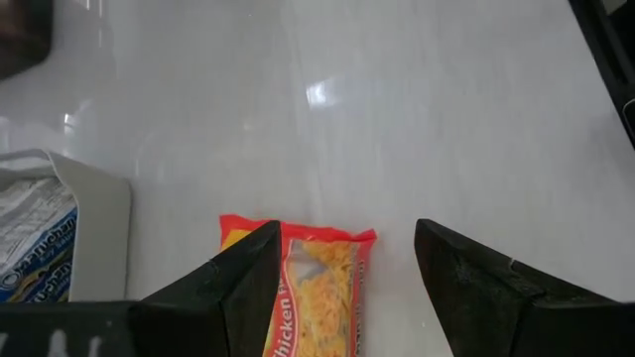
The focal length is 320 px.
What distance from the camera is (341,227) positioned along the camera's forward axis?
0.843ft

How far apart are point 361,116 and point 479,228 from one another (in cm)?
12.5

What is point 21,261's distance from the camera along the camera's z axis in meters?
0.236

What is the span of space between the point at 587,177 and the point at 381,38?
7.36 inches

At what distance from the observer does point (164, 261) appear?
29.7 centimetres

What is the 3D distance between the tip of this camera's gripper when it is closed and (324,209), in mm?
154

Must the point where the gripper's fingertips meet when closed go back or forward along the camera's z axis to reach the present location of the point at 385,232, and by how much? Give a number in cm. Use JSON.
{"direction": "forward", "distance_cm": 13.6}

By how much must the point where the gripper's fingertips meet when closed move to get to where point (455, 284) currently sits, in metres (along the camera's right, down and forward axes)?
(0.024, 0.006, -0.030)

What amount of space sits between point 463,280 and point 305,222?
19.6 centimetres

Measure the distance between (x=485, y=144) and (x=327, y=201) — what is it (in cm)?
12.7

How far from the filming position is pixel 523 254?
0.711ft

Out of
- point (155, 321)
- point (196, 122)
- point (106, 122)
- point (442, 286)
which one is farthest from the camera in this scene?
point (106, 122)

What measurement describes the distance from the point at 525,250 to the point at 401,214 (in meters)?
0.085

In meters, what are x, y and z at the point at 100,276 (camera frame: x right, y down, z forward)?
(-0.188, 0.081, 0.273)

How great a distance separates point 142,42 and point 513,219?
1.340ft

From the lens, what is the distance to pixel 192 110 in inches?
12.67

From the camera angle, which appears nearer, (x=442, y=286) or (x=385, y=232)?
(x=442, y=286)

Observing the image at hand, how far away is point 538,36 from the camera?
9.45 inches

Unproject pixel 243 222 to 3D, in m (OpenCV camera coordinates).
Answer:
(-0.060, 0.032, 0.251)

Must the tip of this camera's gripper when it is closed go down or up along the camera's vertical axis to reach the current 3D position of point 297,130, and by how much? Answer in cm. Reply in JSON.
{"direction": "up", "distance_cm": 6.4}

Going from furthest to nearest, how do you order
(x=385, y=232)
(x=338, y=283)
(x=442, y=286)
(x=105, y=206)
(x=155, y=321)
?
(x=105, y=206) > (x=385, y=232) > (x=338, y=283) > (x=442, y=286) > (x=155, y=321)

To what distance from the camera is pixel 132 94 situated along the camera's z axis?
13.76 inches

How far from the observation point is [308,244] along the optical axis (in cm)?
23.5

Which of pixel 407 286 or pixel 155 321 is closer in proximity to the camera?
pixel 155 321

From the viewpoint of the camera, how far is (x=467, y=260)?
7.5 cm

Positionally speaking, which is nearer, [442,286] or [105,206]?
[442,286]

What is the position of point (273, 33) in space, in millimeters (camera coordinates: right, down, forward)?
(-46, -145, 312)
